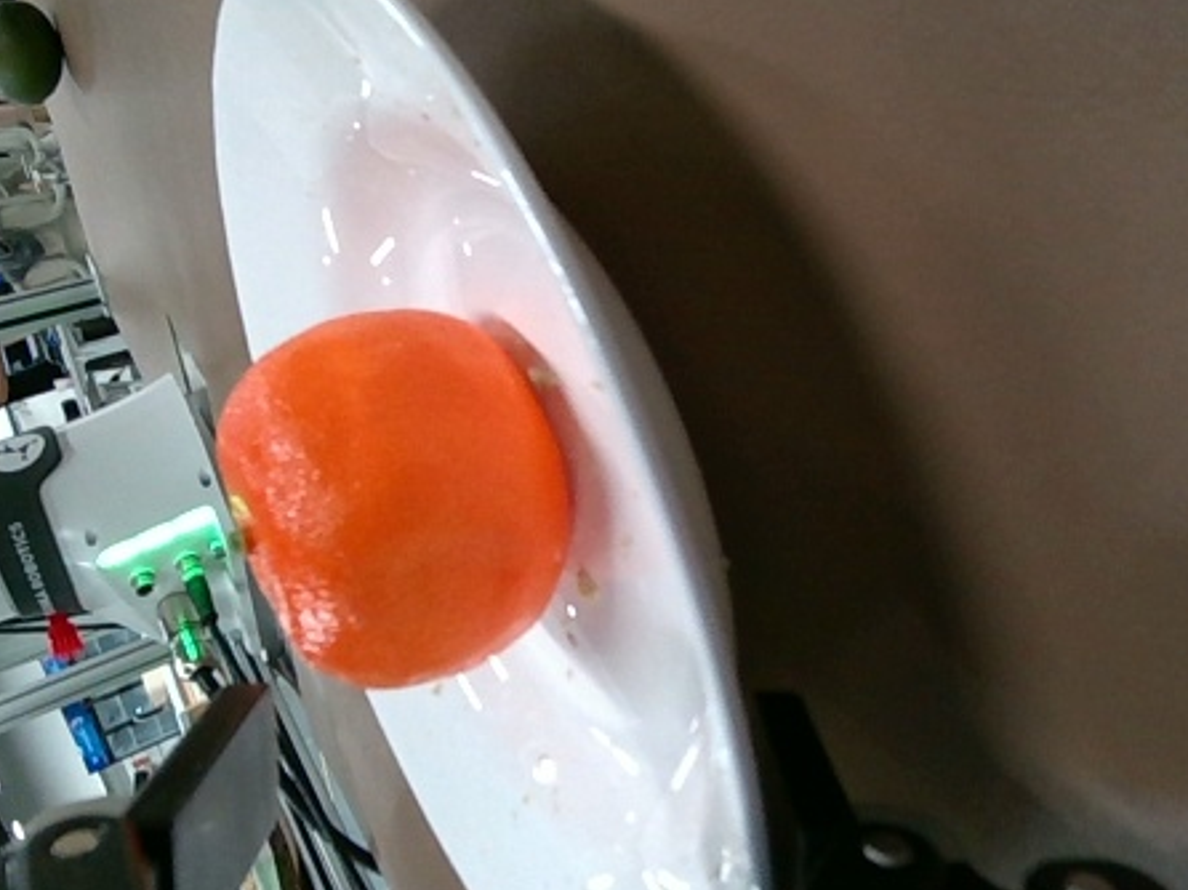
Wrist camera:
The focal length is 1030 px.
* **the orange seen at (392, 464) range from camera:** 171 millimetres
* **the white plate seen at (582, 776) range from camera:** 217 millimetres
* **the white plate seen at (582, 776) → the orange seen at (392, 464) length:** 90 millimetres
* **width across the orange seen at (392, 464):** 58 millimetres
